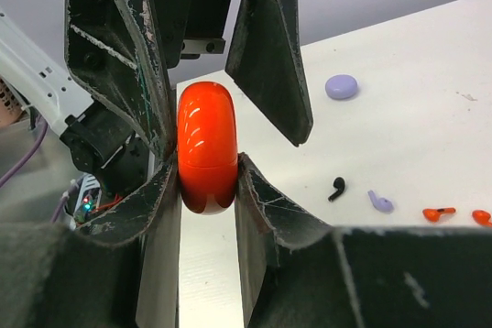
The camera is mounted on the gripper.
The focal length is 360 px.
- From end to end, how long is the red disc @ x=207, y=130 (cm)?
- 4.5 centimetres
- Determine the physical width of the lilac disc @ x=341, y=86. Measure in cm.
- 4.8 centimetres
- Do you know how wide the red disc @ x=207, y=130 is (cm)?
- 1.9 centimetres
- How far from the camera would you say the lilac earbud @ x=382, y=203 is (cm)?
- 40.3 centimetres
